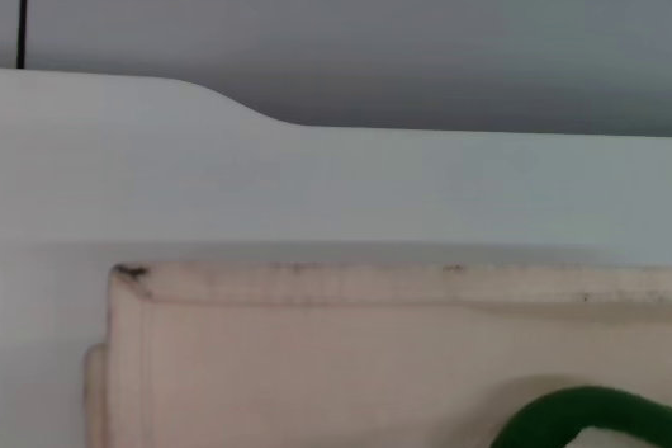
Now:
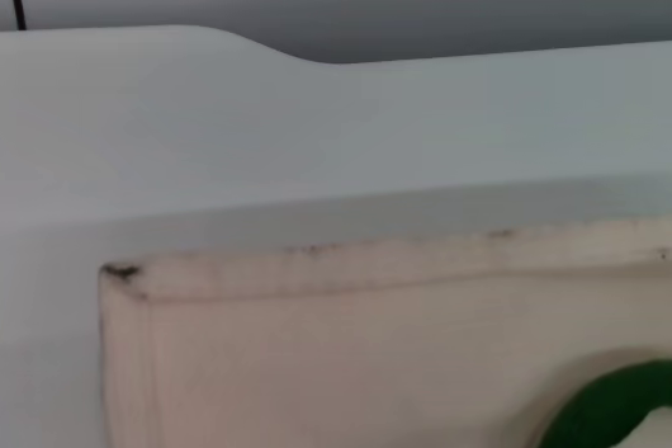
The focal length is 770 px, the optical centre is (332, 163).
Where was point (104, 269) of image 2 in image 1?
[116, 268]
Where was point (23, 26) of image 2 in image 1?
[27, 63]
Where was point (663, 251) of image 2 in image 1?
[586, 295]
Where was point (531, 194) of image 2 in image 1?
[471, 256]
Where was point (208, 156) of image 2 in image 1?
[189, 194]
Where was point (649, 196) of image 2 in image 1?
[570, 267]
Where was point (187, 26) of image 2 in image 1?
[178, 79]
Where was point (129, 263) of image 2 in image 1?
[139, 264]
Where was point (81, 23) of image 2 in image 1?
[82, 66]
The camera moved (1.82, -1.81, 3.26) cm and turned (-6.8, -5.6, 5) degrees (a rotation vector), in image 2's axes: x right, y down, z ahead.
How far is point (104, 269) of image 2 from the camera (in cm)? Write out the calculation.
In image 1: (116, 268)
Lens distortion: small
Without the rotation = (116, 268) rotated by (6.8, 5.6, -5) degrees = (203, 189)
Shift in x = 203 - 104 = 99 px
Pixels from centre = 203 - 332 = -129 px
Depth = (focal length × move right - pixels from centre × move ahead) / shift = (770 × 1.82 - (-129) × 3.26) / 99 = (1401.4 - (-420.54)) / 99 = 1821.94 / 99 = 18.4 cm
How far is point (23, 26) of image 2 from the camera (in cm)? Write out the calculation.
In image 1: (27, 63)
Lens distortion: small
Without the rotation = (27, 63) rotated by (6.8, 5.6, -5) degrees = (95, -3)
Shift in x = 95 - 23 = 72 px
Pixels from centre = 95 - 332 = -237 px
Depth = (focal length × move right - pixels from centre × move ahead) / shift = (770 × 1.82 - (-237) × 3.26) / 72 = (1401.4 - (-772.62)) / 72 = 2174.02 / 72 = 30.2 cm
